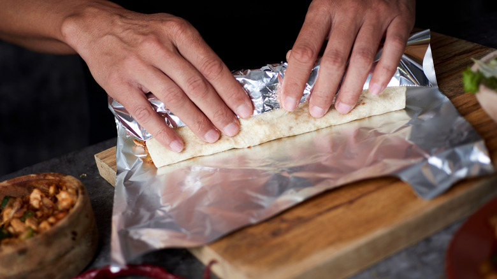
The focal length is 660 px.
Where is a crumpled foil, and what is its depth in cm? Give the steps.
Position in the image: (291, 164)
Opposite edges: (113, 212), (463, 120)
Span in the image = √((463 - 113)² + (212 - 120)²) = 362 px
Physical span ≈ 29.0 cm
Depth = focal length × physical span / span in the image = 660 × 29.0 / 362 = 52.9 cm
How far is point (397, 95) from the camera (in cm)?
58.9
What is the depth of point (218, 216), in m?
0.488
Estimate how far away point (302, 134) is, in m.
0.592
